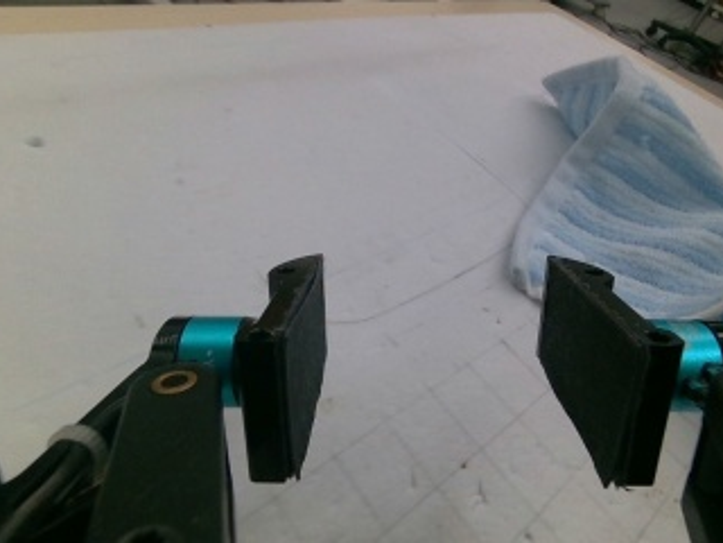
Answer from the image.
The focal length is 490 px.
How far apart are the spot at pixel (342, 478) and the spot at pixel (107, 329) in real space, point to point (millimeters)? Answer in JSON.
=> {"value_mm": 85}
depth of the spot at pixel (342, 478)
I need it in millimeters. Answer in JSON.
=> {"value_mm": 137}
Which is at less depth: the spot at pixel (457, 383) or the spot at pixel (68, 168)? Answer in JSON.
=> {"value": "spot at pixel (457, 383)"}
